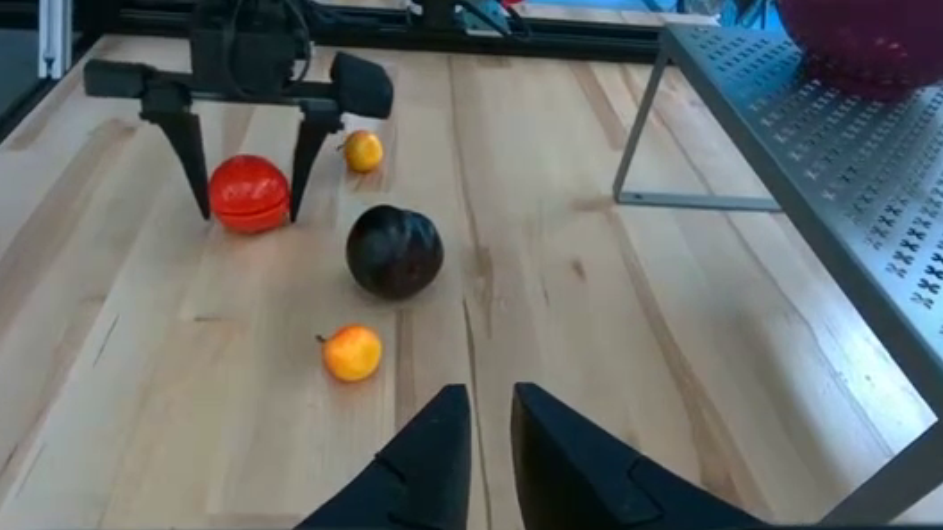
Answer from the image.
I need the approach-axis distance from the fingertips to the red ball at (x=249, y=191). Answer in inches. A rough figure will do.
12in
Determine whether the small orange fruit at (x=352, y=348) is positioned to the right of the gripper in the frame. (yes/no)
no
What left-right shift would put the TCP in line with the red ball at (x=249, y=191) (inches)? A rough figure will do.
6in to the left
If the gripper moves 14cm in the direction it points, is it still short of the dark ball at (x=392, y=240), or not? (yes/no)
yes
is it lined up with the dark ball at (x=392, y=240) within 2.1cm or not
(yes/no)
no
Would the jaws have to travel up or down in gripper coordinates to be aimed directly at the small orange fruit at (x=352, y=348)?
down
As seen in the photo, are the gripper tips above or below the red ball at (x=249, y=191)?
below
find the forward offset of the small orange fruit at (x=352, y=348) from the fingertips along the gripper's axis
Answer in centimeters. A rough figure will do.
19cm
